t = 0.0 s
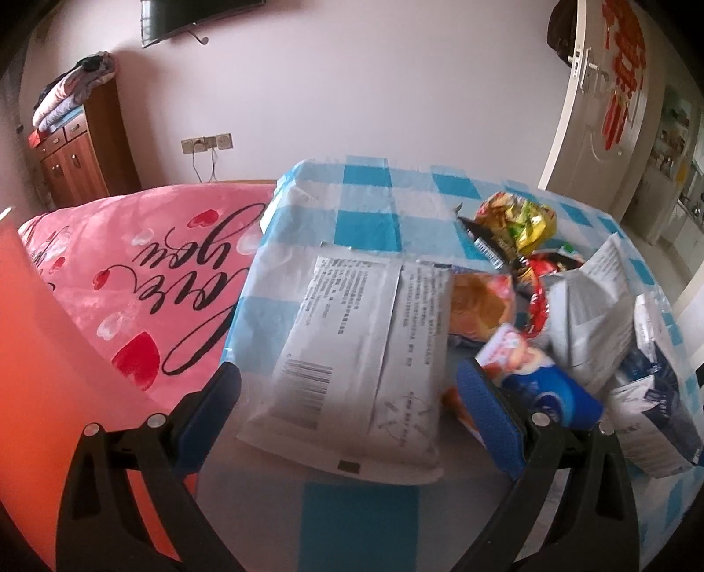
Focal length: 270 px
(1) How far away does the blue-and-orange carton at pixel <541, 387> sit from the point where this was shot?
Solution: 91 millimetres
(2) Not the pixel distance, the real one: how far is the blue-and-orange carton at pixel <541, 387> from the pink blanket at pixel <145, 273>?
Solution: 469 millimetres
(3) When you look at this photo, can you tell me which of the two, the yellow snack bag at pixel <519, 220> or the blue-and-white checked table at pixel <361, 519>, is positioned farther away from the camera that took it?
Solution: the yellow snack bag
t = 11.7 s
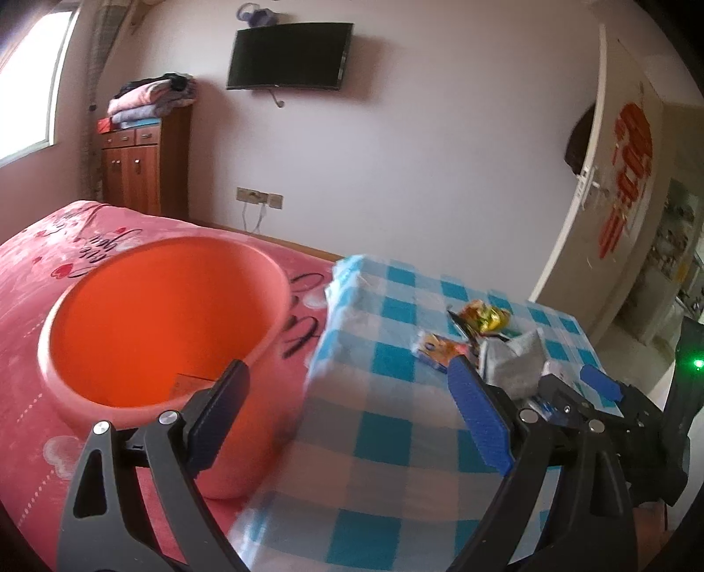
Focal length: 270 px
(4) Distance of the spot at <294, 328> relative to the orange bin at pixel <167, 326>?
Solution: 262 millimetres
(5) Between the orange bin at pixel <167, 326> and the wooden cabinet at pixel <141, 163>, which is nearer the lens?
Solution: the orange bin
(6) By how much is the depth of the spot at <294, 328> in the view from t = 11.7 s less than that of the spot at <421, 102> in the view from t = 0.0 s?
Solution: 518 millimetres
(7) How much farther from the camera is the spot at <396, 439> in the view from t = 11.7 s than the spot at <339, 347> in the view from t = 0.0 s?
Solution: 113 millimetres
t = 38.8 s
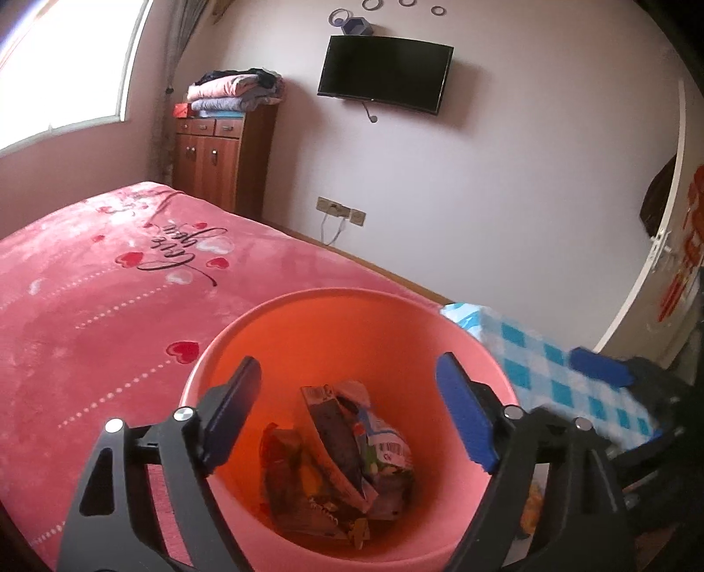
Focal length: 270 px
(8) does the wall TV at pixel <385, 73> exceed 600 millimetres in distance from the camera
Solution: yep
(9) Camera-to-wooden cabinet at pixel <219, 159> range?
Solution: 1546 millimetres
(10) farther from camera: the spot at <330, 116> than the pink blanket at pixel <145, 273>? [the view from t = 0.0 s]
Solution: yep
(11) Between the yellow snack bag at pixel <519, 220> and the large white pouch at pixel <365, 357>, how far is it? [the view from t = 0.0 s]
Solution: 200 millimetres
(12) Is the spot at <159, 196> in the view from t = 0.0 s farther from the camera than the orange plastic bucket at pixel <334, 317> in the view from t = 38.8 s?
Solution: yep
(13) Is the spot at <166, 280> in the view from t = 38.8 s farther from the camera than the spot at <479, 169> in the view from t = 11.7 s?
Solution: nope
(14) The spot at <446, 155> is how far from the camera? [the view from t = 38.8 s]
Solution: 1240 millimetres
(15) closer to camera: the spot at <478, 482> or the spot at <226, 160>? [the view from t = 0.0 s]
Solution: the spot at <478, 482>
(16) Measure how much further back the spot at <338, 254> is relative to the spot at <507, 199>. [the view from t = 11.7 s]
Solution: 432 millimetres
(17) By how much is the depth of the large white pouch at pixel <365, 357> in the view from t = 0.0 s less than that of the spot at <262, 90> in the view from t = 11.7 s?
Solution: 1110 millimetres
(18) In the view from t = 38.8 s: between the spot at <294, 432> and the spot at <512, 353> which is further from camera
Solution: the spot at <512, 353>
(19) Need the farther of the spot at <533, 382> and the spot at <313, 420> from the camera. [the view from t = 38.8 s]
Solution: the spot at <533, 382>
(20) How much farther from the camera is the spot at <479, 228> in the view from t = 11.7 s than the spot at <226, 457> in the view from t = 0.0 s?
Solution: 1289 millimetres
